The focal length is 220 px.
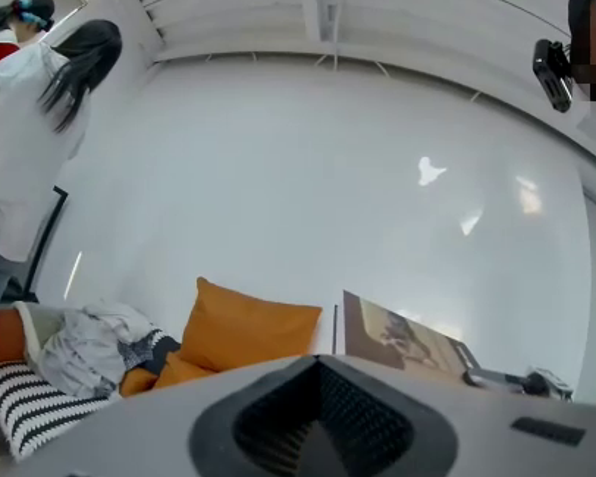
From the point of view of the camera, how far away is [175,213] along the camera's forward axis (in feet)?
3.777

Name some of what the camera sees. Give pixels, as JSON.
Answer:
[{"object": "book", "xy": [408, 344]}]

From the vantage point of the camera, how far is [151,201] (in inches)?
47.85

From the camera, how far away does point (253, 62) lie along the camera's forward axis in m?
1.575

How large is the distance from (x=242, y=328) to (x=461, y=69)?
6.162 feet

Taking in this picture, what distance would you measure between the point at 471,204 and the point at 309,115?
1039mm

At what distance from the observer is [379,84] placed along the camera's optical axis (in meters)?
1.274

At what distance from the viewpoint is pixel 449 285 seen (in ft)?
2.673

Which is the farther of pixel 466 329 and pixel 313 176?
pixel 313 176

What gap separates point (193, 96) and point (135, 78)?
96.0 cm

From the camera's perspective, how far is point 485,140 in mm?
1026

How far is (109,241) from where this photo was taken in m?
1.179

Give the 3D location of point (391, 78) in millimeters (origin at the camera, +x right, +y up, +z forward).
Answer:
(632, 1131, 1286)

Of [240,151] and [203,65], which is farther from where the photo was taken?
[203,65]

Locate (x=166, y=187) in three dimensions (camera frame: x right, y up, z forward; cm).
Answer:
(-79.7, 31.6, 123.3)

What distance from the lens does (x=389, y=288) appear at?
2.803 feet

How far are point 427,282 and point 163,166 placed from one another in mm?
1635

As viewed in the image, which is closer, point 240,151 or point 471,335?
point 471,335
